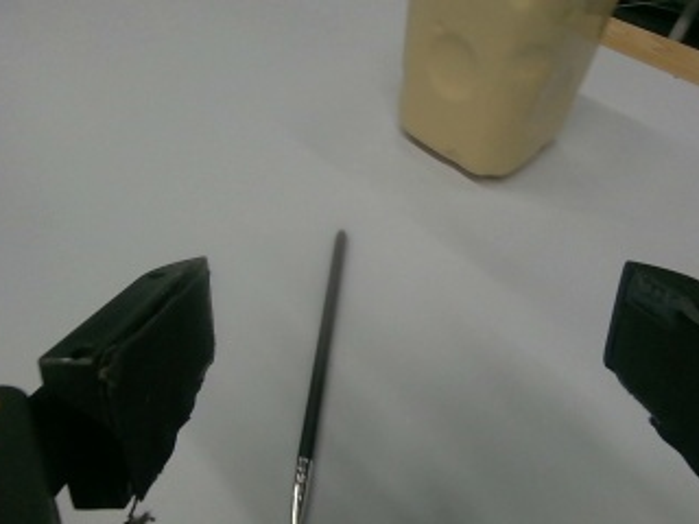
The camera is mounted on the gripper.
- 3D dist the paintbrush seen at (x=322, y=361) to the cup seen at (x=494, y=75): 153 mm.
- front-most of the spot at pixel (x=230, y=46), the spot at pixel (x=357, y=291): The spot at pixel (x=357, y=291).
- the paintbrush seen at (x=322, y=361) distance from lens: 205 mm.
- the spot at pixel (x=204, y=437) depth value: 187 mm.
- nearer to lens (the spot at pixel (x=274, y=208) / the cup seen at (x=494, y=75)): The cup seen at (x=494, y=75).
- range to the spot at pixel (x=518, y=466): 180 mm.
